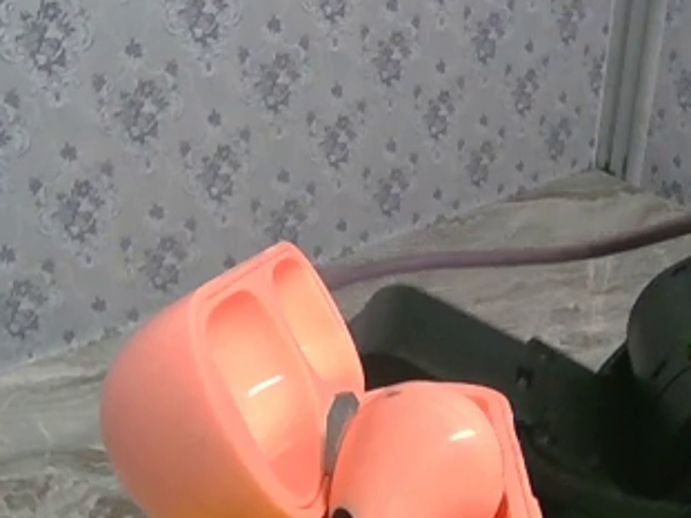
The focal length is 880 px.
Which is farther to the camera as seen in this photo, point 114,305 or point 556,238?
point 556,238

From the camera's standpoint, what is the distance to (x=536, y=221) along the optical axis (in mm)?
854

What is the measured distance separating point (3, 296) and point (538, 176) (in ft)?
1.85

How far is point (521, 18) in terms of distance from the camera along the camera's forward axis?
851mm

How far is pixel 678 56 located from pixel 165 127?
1.815ft

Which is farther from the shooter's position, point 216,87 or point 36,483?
point 216,87

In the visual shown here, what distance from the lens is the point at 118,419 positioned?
7.0 centimetres

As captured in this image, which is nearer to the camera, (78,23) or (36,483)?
(36,483)

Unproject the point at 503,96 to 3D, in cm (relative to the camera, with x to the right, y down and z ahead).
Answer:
(16.0, -16.3, 87.7)

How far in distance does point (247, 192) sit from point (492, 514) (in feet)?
2.24

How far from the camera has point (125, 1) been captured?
0.63m

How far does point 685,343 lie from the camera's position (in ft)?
0.74

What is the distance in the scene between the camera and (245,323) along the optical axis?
3.21 inches

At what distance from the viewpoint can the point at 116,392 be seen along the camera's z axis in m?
0.07

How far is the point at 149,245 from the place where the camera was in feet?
2.34

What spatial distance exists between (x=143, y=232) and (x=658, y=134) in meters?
0.58

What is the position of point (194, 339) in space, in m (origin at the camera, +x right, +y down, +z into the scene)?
(-0.011, 0.006, 0.067)

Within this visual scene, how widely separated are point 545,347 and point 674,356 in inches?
1.93

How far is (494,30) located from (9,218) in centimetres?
47.0

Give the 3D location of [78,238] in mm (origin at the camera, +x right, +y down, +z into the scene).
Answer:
(-201, -15, 677)

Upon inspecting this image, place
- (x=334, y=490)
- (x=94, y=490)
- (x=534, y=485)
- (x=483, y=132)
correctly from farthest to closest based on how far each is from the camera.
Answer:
(x=483, y=132) > (x=94, y=490) > (x=534, y=485) > (x=334, y=490)

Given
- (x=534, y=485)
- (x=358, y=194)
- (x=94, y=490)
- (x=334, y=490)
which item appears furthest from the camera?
(x=358, y=194)

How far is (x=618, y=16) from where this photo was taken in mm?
922
